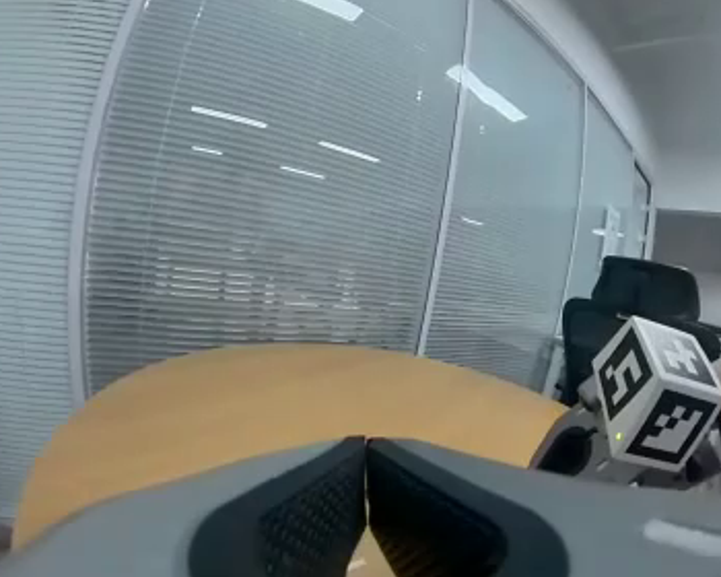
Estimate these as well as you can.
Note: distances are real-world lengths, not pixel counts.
> how far away is point (270, 151) from point (452, 56)
84.5 cm
> Hey, which is nearer the camera, point (452, 56) or point (651, 258)?
point (452, 56)
> If I'm looking through this camera, how far away is point (501, 23)?
114.5 cm
